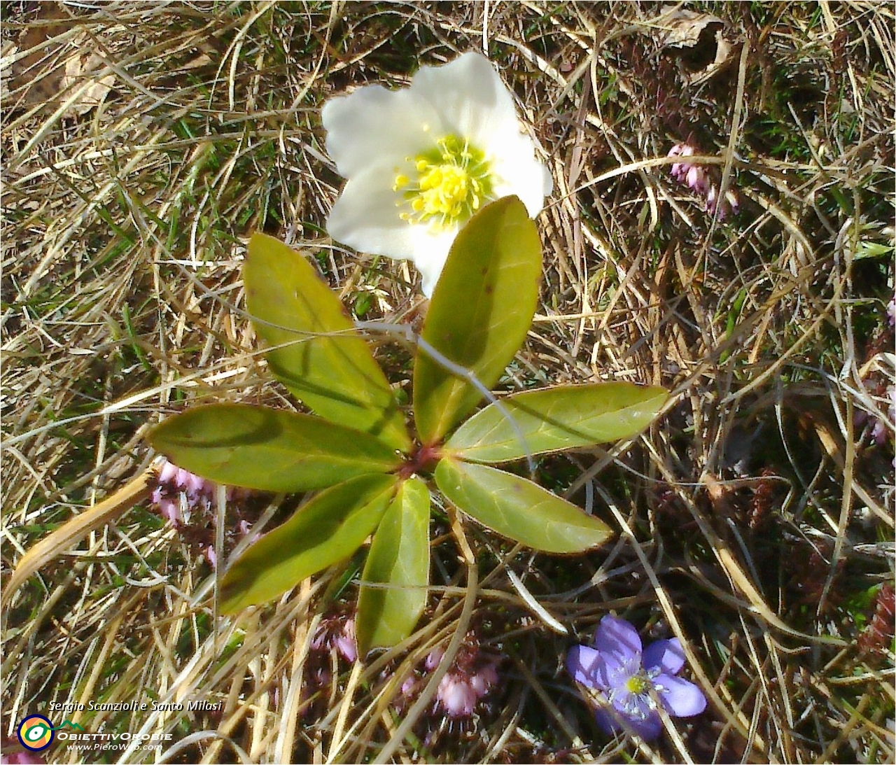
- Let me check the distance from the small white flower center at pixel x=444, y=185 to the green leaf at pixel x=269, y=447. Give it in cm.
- roughly 8 cm
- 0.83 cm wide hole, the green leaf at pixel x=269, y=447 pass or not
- nope
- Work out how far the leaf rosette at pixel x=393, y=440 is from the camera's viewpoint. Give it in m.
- Approximately 0.29 m.
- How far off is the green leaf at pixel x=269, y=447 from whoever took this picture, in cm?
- It's about 28 cm away.
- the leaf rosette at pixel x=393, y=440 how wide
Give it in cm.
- 11 cm wide.
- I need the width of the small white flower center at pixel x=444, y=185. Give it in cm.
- 3 cm or so.
